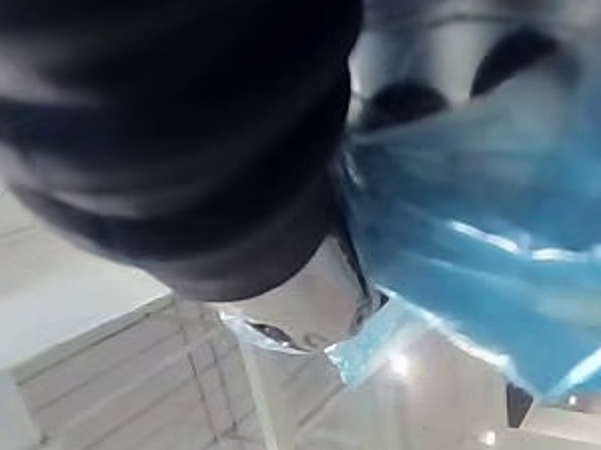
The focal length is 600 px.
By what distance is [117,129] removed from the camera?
0.051 metres

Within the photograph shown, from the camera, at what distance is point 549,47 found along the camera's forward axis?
65 millimetres

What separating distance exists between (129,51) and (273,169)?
0.67 inches

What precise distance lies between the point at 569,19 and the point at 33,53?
0.050m

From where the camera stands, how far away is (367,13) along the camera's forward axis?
0.227 ft

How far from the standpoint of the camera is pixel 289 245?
75mm

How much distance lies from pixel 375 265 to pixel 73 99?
2.89 inches

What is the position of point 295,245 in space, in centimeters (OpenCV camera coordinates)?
(-0.1, 0.3, 7.6)

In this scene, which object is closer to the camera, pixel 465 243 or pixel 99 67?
pixel 99 67

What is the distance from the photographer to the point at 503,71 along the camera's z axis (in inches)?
2.70

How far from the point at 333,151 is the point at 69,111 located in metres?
0.029

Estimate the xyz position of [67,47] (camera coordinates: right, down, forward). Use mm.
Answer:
(-16, -12, 47)

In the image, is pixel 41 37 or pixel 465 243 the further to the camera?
pixel 465 243

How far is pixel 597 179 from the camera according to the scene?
0.222ft

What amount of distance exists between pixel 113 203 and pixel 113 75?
0.013 metres

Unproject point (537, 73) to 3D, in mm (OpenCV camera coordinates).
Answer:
(27, -17, 67)

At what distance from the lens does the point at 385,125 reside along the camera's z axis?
8.2cm

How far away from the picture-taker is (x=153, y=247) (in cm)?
6.5

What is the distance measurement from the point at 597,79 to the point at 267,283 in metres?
0.047

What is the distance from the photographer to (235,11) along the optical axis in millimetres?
50
